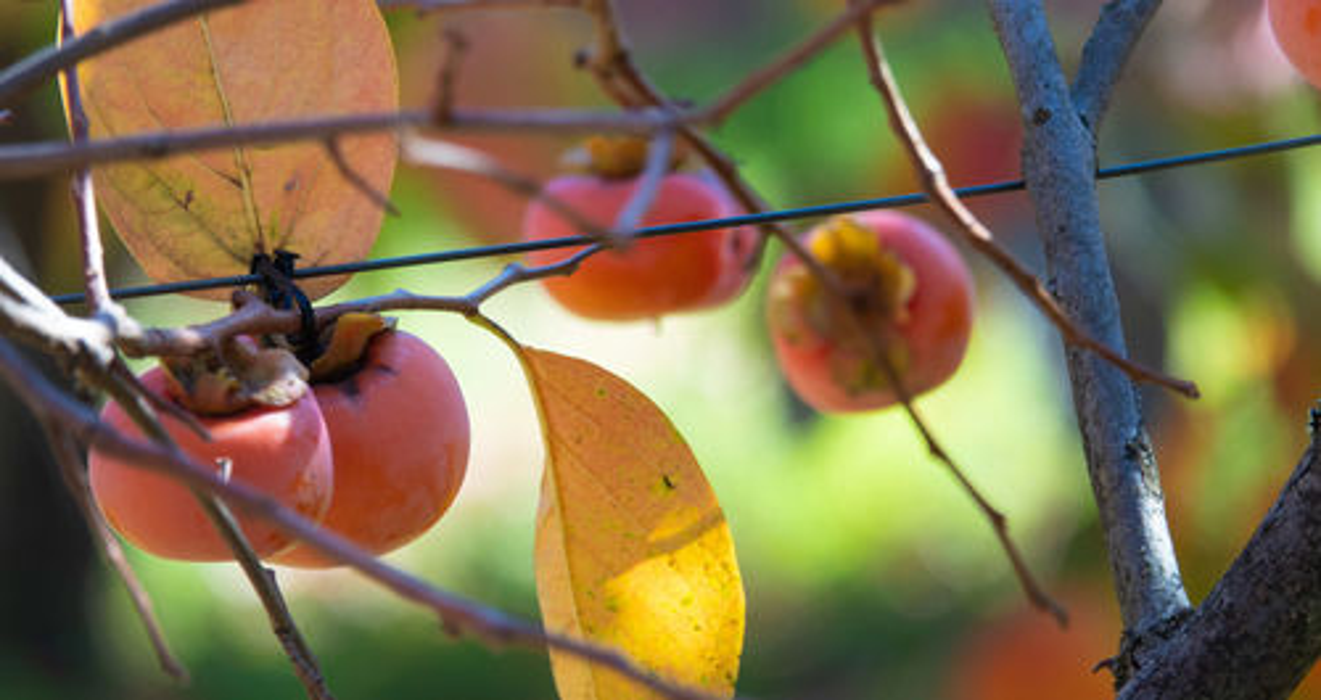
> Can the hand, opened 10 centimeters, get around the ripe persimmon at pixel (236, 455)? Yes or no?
Yes.
